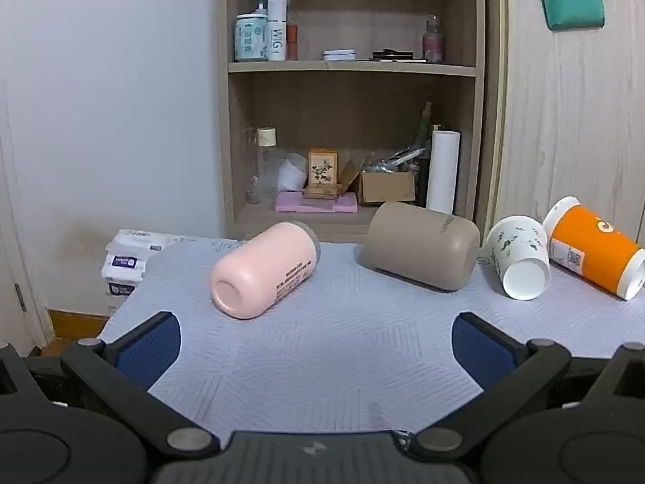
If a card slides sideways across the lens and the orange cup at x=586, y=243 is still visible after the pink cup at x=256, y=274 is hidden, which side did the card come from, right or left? left
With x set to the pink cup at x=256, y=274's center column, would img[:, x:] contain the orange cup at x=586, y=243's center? yes
